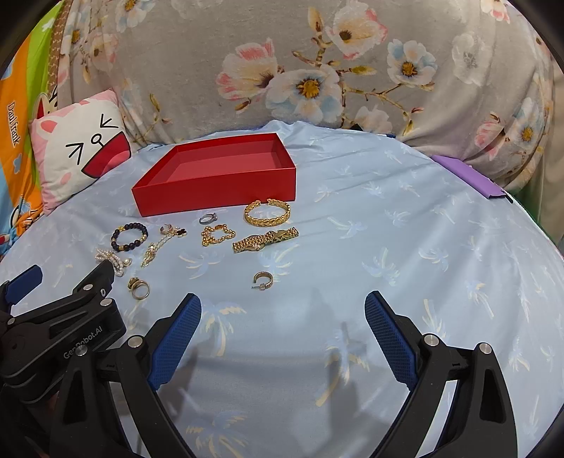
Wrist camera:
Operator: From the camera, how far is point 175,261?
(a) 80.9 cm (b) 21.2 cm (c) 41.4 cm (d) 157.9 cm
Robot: b
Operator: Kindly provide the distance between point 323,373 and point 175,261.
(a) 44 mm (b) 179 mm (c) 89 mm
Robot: b
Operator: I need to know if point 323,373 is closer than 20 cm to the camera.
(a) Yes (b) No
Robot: a
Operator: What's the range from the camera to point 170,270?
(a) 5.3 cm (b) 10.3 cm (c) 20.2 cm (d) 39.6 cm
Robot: c
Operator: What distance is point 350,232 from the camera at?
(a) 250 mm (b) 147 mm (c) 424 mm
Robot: a
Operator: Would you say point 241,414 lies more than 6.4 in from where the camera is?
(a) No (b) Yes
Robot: a
